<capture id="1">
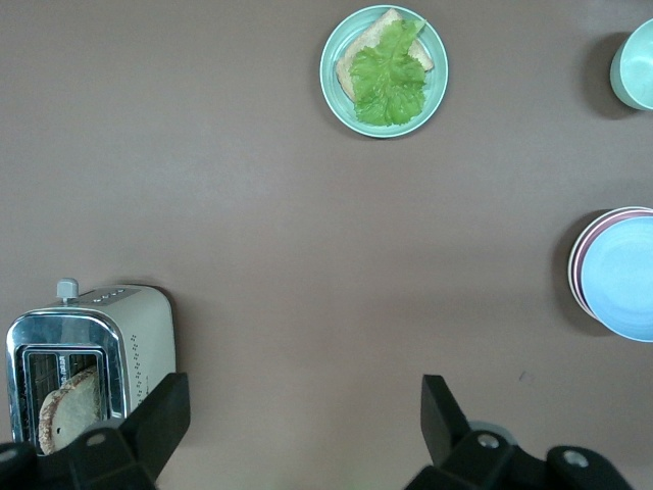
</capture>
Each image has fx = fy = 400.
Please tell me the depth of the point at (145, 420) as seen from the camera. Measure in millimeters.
117

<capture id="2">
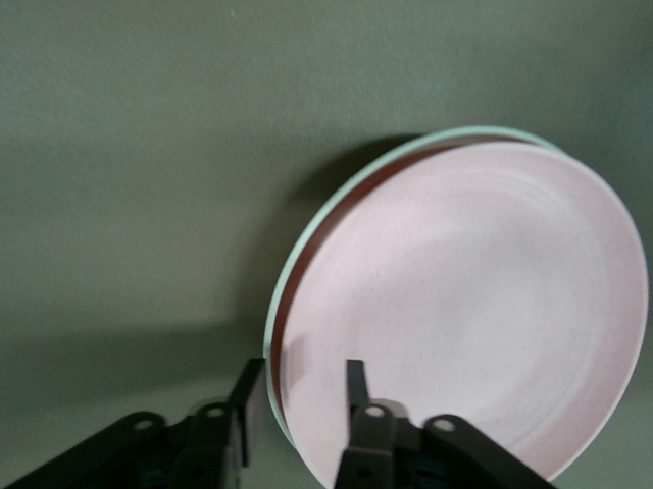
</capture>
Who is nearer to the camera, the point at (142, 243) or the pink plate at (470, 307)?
point at (142, 243)

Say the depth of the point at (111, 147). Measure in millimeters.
156

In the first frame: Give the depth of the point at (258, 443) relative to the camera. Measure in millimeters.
700

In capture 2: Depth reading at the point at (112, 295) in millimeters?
171

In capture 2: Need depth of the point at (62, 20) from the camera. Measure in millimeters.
141

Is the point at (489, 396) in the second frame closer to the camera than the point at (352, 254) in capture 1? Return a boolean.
true

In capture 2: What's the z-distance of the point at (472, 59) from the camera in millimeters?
191

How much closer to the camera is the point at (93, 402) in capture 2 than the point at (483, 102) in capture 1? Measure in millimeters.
464

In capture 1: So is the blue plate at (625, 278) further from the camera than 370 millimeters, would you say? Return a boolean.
true

